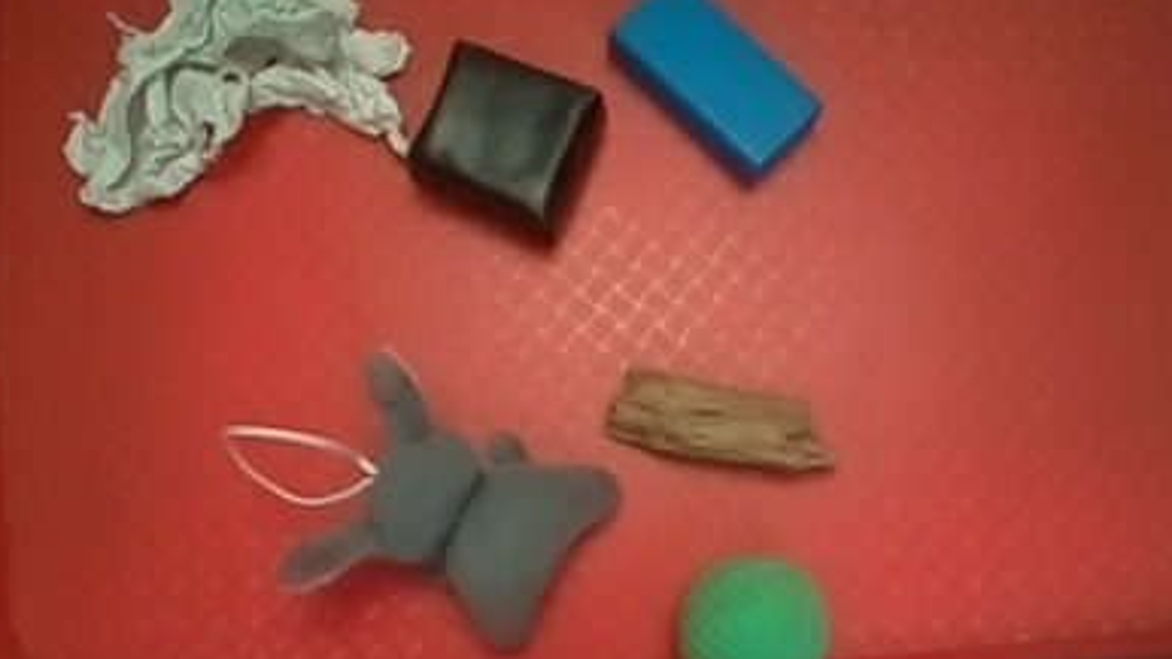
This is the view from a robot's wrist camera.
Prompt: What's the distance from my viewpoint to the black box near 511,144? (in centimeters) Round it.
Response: 28

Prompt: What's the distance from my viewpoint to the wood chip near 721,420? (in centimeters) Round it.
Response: 28

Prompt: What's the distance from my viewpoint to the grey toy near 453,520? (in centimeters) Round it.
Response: 26

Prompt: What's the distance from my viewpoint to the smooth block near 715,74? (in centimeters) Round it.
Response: 29

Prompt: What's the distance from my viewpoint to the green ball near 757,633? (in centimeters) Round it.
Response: 26

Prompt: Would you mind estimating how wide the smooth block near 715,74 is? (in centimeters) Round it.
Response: 3

